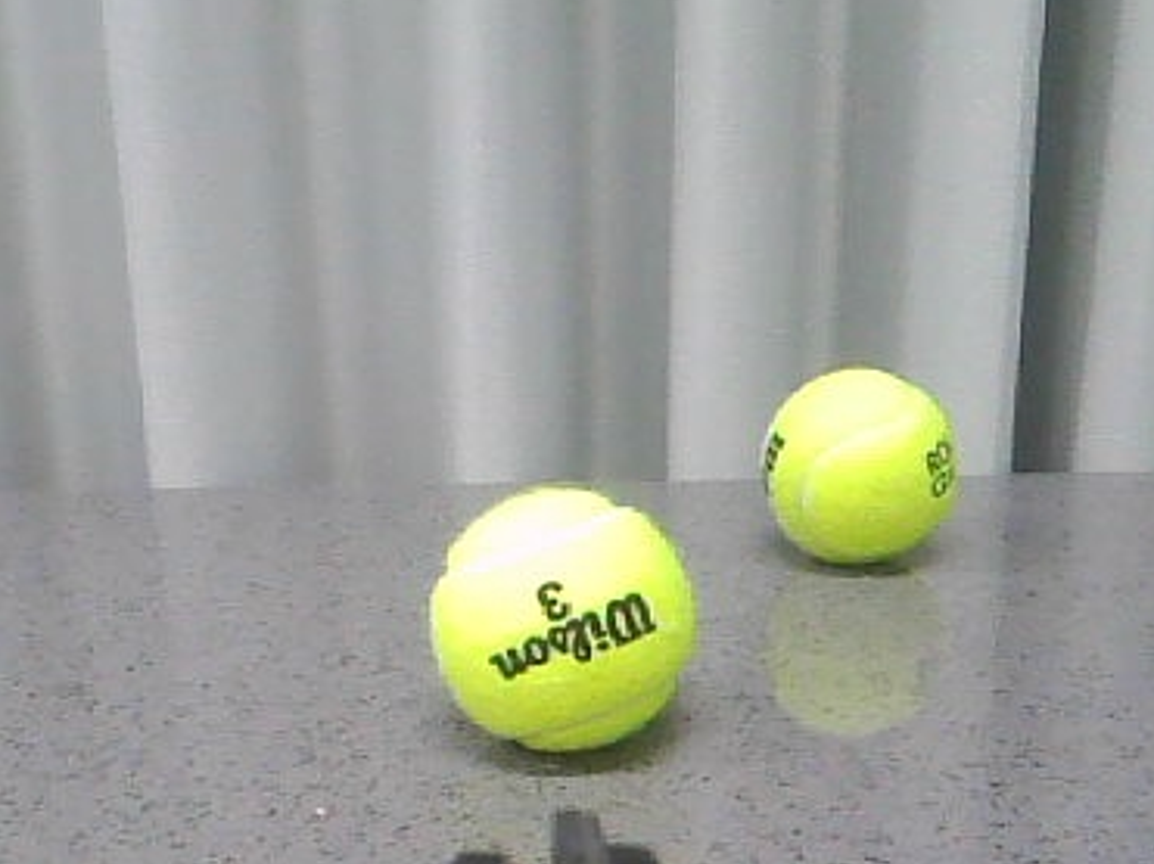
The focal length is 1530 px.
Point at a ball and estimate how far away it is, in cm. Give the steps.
Position in the image: (564, 595)
Edge pixels: (443, 572), (680, 667)
Size in the image = √((680 − 443)² + (667 − 572)²) = 255 px
Physical size ≈ 6.2 cm
Distance = focal length × physical size / size in the image = 1530 × 6.2 / 255 = 37.2 cm
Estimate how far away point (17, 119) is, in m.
0.628
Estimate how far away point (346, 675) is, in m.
0.442
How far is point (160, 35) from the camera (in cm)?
59.5
